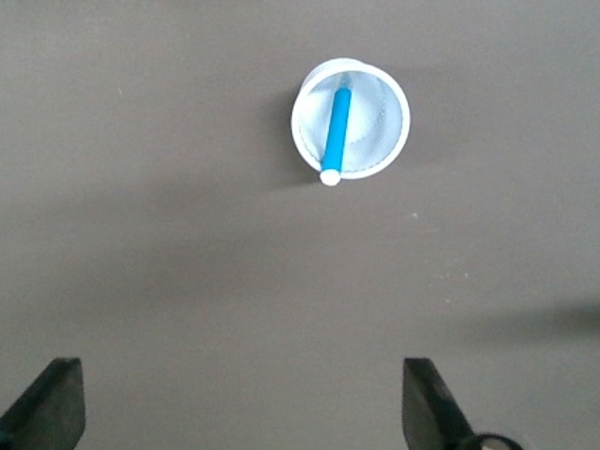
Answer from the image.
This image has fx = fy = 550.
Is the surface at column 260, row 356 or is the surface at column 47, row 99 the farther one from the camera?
The surface at column 260, row 356
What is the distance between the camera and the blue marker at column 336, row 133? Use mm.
435 millimeters
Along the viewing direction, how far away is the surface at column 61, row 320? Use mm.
586 millimeters
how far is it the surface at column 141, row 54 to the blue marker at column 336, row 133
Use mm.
203 millimeters
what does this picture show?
a white mesh cup with a blue marker in it sits on a plain grey-brown surface, with two dark gripper fingers at the bottom edge.
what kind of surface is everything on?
a plain grey-brown surface
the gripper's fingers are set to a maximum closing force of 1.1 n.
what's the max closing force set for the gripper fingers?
it's set to 1.1 n.
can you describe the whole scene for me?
a round white mesh holder stands on a mostly empty grey-brown surface, with a blue, white-ended marker leaning inside it. two dark gripper fingers poke in from the bottom left and bottom right. there are soft shadows and a few tiny pale specks on the surface.
